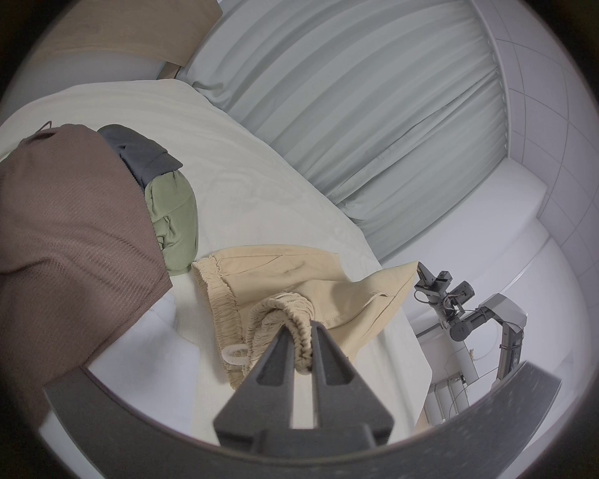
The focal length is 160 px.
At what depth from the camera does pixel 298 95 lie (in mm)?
776

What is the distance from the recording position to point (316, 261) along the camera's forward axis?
0.388 metres

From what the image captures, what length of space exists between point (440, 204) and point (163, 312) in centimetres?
242.0

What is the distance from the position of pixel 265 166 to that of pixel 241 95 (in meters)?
0.599

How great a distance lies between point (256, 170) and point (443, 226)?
2347 millimetres

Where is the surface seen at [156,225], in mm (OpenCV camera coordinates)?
(-153, -15, 138)

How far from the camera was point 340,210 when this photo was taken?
1.466m

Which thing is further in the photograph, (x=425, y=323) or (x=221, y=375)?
(x=425, y=323)

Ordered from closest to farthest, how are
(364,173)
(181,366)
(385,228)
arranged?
(181,366), (364,173), (385,228)

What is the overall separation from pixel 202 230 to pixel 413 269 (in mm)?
416

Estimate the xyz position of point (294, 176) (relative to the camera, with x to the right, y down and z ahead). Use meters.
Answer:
(-0.027, -0.392, 0.954)

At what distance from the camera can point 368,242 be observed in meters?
1.874

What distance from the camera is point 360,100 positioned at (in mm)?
822

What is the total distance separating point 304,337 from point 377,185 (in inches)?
59.64

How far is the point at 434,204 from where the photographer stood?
1.567m

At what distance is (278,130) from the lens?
0.937 meters

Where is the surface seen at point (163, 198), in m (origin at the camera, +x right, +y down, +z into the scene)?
(-0.158, -0.049, 0.150)

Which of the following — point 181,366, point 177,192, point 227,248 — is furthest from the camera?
point 227,248

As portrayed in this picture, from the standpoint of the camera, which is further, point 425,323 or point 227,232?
point 425,323

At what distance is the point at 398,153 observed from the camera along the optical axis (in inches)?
42.14

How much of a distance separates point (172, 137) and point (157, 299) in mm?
369

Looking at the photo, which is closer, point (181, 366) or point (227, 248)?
point (181, 366)

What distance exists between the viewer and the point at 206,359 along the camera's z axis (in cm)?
12.8
